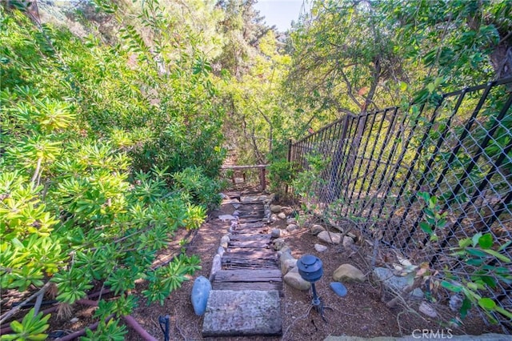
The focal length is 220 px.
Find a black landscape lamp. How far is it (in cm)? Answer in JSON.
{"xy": [312, 276], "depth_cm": 165.6}
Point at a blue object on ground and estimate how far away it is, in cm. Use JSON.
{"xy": [200, 294], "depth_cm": 199.7}
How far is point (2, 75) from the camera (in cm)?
240.3
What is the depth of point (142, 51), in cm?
261.9
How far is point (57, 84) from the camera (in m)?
2.240
